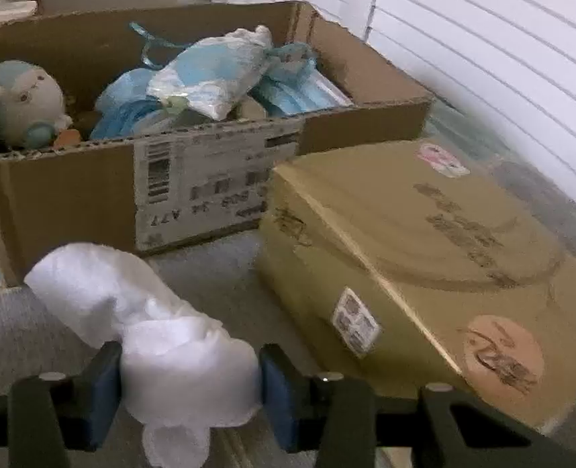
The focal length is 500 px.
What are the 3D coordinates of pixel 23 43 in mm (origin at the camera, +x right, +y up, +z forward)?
(-142, 108, 235)

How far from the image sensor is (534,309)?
15.2 centimetres

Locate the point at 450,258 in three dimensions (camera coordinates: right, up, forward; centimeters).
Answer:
(5.5, -0.8, 16.1)

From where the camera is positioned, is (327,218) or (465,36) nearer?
(327,218)

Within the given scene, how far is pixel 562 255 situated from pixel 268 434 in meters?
0.13

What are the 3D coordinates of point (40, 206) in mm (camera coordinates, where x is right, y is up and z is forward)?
(-87, 10, 162)

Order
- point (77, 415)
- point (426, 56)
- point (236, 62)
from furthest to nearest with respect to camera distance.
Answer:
1. point (426, 56)
2. point (236, 62)
3. point (77, 415)

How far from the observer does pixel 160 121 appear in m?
0.24

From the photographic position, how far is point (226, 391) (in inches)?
5.02

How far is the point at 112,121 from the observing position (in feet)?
0.80

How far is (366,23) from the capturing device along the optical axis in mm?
511

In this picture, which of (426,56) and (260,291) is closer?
(260,291)

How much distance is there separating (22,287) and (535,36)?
40.0cm

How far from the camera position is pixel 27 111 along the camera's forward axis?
215mm

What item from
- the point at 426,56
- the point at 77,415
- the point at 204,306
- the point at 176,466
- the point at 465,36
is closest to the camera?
the point at 77,415

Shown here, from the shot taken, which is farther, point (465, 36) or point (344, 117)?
point (465, 36)

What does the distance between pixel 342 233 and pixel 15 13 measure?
0.56 meters

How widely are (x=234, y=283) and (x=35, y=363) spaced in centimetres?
9.0

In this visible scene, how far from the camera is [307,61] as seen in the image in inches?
11.42

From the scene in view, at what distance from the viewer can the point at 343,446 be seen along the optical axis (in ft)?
0.25

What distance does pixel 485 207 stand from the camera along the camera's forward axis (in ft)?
0.62

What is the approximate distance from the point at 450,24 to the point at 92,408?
445 millimetres

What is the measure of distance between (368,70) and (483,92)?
0.18 meters
